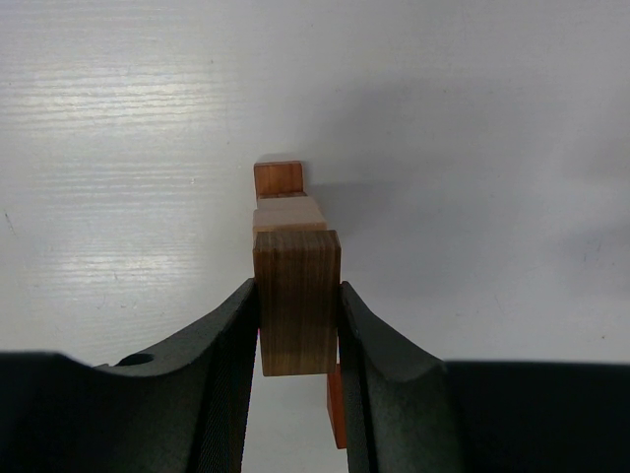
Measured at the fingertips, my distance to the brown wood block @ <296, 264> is 0.5 in.
